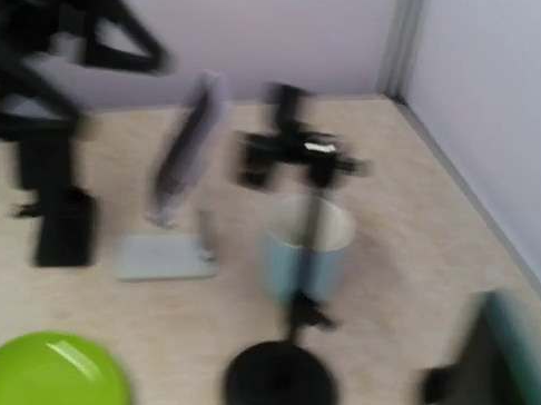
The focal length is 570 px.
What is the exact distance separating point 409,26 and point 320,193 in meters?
0.696

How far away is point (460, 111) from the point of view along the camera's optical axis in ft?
2.811

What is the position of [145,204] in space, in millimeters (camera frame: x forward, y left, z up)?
(713, 159, -2)

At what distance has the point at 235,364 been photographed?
1.759 feet

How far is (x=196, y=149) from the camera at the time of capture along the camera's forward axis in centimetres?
50.9

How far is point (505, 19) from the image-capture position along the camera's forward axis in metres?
0.725

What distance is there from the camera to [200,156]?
0.516 metres

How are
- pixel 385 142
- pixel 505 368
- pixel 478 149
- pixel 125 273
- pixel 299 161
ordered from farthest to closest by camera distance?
pixel 385 142, pixel 478 149, pixel 125 273, pixel 299 161, pixel 505 368

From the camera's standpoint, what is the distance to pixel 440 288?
66.3 cm

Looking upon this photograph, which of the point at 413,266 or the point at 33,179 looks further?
the point at 413,266

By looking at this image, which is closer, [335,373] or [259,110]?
[335,373]

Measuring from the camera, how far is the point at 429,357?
1.914 ft

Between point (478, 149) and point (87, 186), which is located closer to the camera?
point (87, 186)

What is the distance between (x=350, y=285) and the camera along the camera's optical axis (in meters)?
0.651

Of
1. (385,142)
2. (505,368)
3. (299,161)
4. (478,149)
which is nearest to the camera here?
(505,368)

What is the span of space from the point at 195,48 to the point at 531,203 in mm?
552

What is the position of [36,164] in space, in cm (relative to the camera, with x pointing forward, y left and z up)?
(54.4, 23.6, 3.9)

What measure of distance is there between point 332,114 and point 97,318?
53.4cm

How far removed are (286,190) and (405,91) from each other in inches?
15.12

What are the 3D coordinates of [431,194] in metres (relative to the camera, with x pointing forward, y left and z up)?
(0.801, -0.231, 0.012)

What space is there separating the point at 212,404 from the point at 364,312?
204 millimetres

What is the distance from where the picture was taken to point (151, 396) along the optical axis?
510 millimetres

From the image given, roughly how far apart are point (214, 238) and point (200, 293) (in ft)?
0.289
